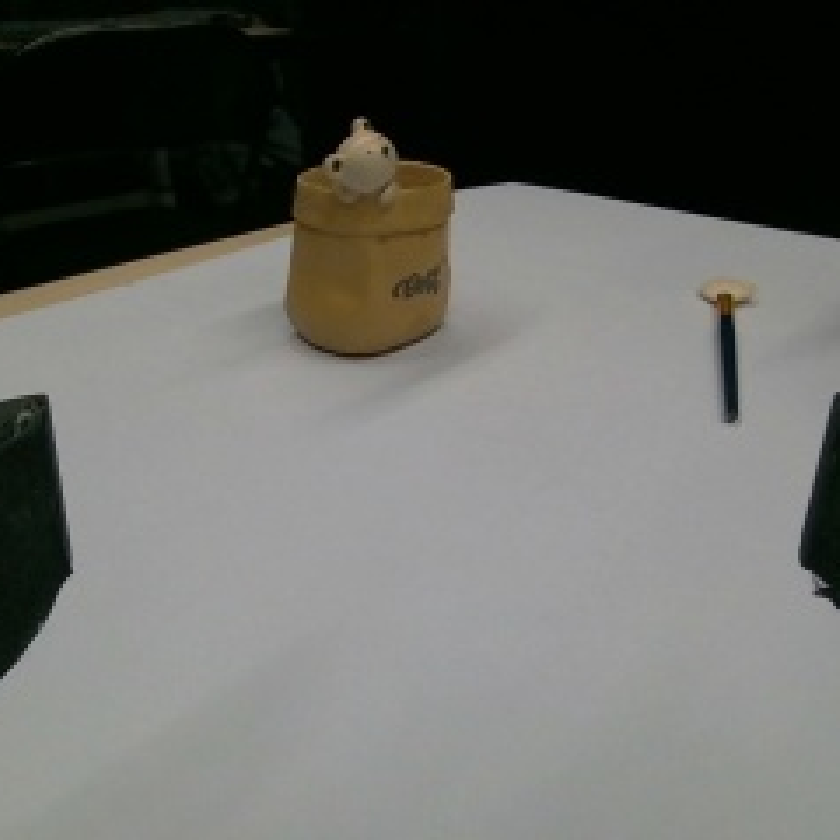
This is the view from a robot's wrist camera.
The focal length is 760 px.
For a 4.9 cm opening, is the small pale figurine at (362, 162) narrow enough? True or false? True
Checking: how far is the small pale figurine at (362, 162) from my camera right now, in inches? The small pale figurine at (362, 162) sits about 12.5 in away.
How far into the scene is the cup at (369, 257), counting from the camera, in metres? I'd estimate 0.344 m.
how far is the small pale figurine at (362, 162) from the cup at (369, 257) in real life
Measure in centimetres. Estimated: 4.3 cm.
